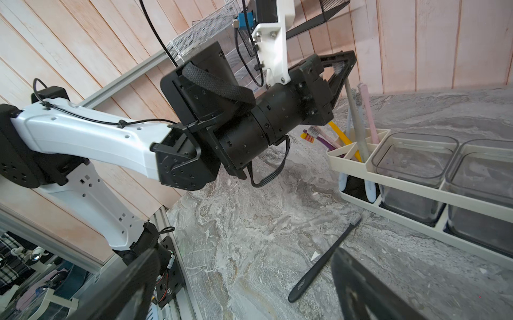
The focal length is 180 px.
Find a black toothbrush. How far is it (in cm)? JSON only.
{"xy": [302, 286], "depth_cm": 30.1}
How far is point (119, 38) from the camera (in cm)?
61.5
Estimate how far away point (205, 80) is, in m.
0.166
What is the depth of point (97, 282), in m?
0.633
